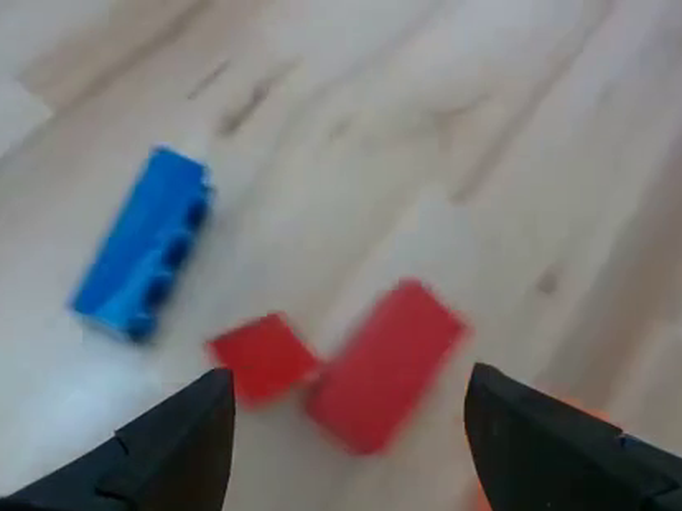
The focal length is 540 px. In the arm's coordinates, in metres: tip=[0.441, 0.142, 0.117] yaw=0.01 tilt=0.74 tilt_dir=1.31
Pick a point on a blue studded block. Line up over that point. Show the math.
Blue studded block: at (149, 244)
Spot straight below the gripper: (263, 444)
Error right in the picture ≈ -0.046 m
Error up in the picture ≈ 0.059 m
Picture right, in the arm's axes = (cos(yaw), sin(yaw)) = (cos(0.01), sin(0.01)) = (1.000, 0.010)
Picture up, in the arm's axes = (-sin(yaw), cos(yaw)) = (-0.010, 1.000)
Move = error right · picture right + error up · picture up = -0.046 · (1.000, 0.010) + 0.059 · (-0.010, 1.000) = (-0.047, 0.059) m
Target = tip + move = (0.441, 0.142) + (-0.047, 0.059) = (0.394, 0.201) m
Distance to move = √((-0.047)² + 0.059²) = 0.075 m
Lined up before the move (within 0.02 m)? 0.075 ≥ 0.02, so no
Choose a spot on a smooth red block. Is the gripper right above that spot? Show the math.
Smooth red block: at (383, 371)
Spot straight below the gripper: (263, 444)
Error right in the picture ≈ 0.037 m
Error up in the picture ≈ 0.023 m
Picture right, in the arm's axes = (cos(yaw), sin(yaw)) = (cos(0.01), sin(0.01)) = (1.000, 0.010)
Picture up, in the arm's axes = (-sin(yaw), cos(yaw)) = (-0.010, 1.000)
Move = error right · picture right + error up · picture up = 0.037 · (1.000, 0.010) + 0.023 · (-0.010, 1.000) = (0.037, 0.023) m
Target = tip + move = (0.441, 0.142) + (0.037, 0.023) = (0.478, 0.165) m
Distance to move = √(0.037² + 0.023²) = 0.044 m
Lined up (within 0.02 m)? 0.044 ≥ 0.02, so no
